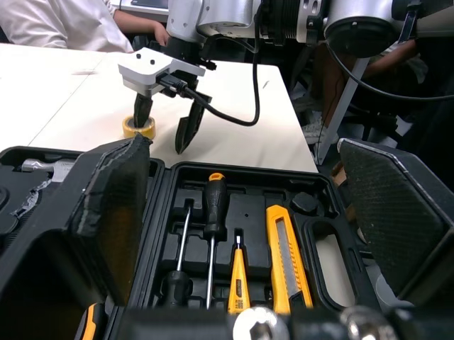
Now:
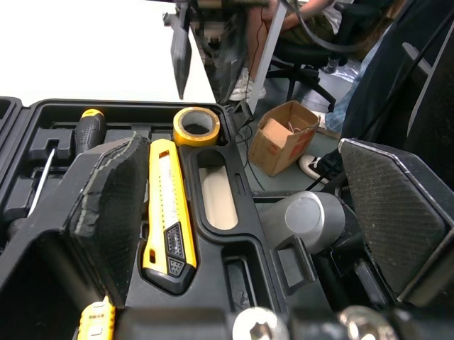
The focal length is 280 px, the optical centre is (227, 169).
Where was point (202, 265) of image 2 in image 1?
out of view
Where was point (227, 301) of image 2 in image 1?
out of view
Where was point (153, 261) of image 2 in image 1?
hidden
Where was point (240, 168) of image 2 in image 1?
[353, 244]
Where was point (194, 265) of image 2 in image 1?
out of view
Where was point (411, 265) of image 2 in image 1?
on the gripper
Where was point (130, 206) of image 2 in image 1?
on the gripper
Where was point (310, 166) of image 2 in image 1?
hidden
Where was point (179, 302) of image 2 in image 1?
out of view
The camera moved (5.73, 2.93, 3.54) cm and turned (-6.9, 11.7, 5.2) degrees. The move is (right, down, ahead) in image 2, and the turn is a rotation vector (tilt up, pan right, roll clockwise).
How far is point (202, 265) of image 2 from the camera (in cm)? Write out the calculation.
Match in image 1: out of view, so can't triangulate
Depth by eye ≈ 19.7 cm
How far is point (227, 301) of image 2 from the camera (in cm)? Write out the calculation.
Match in image 1: out of view, so can't triangulate
Depth by eye ≈ 18.5 cm
